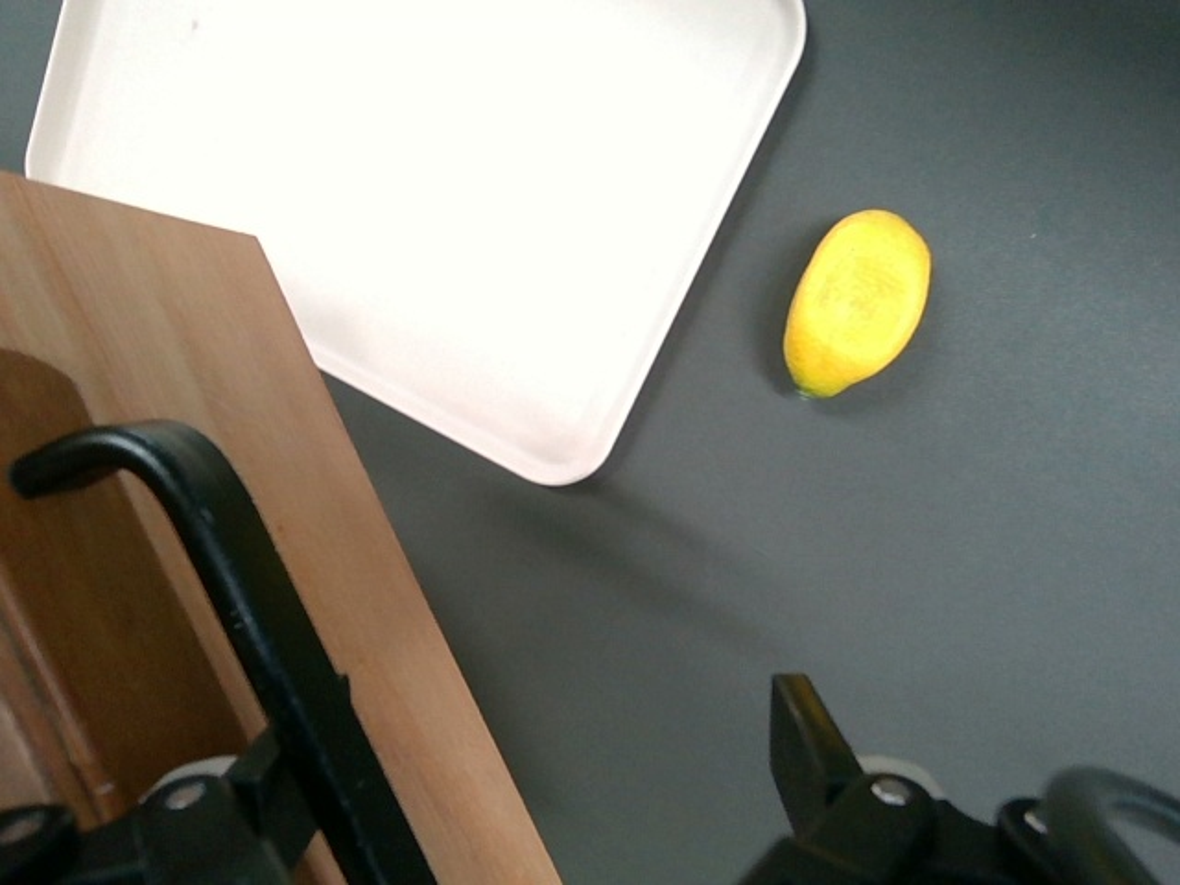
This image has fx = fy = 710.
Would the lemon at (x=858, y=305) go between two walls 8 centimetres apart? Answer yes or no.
Yes.
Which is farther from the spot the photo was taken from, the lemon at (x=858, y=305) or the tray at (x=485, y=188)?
The tray.
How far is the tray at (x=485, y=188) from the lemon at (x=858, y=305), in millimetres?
195 millimetres.
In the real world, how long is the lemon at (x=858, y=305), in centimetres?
8.6 centimetres.
